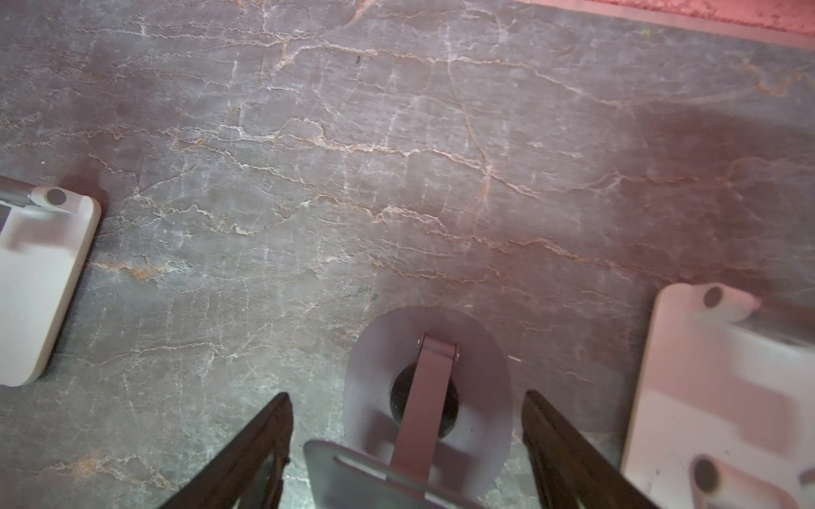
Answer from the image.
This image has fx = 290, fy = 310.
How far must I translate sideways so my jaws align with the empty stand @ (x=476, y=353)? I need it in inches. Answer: Right 1.4 in
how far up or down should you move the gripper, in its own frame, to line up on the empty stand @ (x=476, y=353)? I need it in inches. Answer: Down 0.8 in
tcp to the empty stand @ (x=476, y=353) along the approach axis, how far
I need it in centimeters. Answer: 4.6 cm
